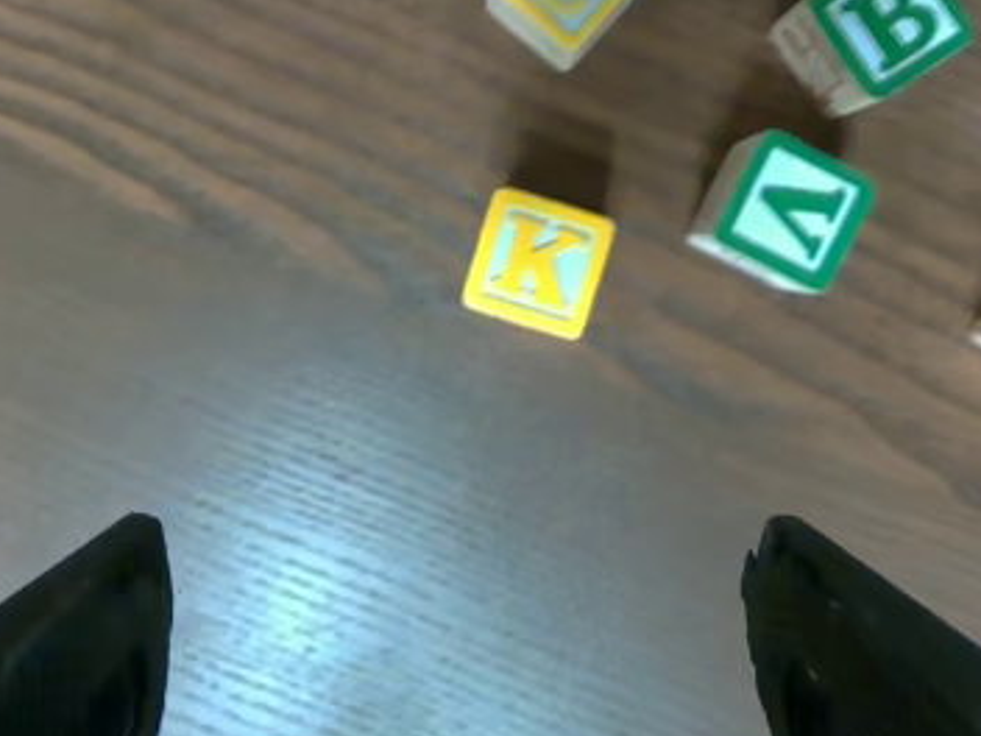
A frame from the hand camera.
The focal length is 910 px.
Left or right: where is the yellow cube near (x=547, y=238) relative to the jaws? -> Right.
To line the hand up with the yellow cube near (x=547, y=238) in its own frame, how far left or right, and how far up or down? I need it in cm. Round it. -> Right 2 cm; down 2 cm.
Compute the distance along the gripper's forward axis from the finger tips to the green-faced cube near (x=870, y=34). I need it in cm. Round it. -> 14 cm.
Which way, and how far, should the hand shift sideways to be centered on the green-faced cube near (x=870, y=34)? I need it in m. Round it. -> Right 0.10 m.
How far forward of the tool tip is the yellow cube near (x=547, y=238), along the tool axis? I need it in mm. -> 126 mm.
